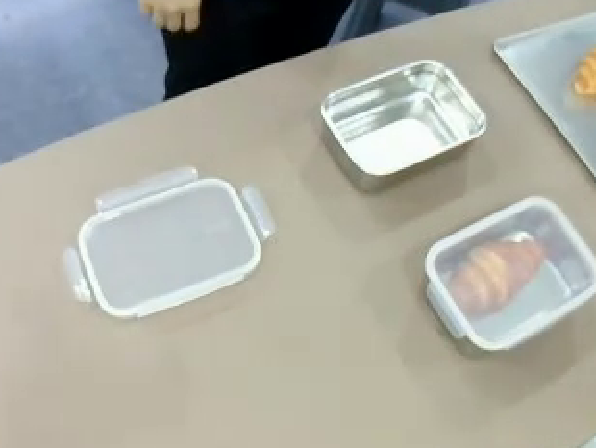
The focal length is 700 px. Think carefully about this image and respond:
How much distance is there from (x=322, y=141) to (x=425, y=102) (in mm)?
154

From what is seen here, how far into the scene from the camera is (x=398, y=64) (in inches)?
36.74

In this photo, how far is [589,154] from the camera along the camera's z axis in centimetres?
89.2

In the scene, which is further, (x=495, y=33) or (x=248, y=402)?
(x=495, y=33)

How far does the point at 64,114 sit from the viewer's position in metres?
1.924

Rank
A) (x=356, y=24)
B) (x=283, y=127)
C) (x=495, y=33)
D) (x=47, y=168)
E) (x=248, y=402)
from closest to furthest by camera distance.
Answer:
(x=248, y=402) < (x=47, y=168) < (x=283, y=127) < (x=495, y=33) < (x=356, y=24)

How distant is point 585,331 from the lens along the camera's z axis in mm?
764

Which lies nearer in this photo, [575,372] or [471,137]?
[575,372]

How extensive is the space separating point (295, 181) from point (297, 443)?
307mm

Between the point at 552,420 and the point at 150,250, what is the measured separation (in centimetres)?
47.9

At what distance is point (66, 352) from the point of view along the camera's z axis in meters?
0.695

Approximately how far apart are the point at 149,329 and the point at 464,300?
0.346m

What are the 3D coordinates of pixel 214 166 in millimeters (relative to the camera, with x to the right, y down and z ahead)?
(-99, -69, 820)

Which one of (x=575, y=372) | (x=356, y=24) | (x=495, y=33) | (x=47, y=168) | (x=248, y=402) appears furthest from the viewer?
(x=356, y=24)

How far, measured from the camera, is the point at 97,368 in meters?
0.691

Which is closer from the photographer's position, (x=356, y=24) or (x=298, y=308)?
(x=298, y=308)

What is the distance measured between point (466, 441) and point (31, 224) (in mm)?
538

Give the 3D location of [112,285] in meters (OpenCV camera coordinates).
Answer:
(-0.199, 0.064, 0.729)

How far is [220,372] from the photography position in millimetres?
701

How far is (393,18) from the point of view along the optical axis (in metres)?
1.984

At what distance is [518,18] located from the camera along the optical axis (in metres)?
1.010

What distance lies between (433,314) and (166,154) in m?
0.363

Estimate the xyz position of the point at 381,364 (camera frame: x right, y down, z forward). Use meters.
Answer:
(0.088, 0.147, 0.722)
